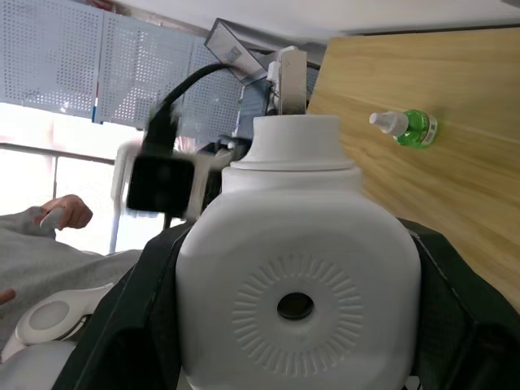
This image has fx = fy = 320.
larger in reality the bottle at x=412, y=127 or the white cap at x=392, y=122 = The bottle.
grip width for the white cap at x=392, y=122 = 2.4 centimetres.
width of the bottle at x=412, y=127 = 3.8 centimetres.
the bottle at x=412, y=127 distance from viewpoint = 36.9 centimetres.
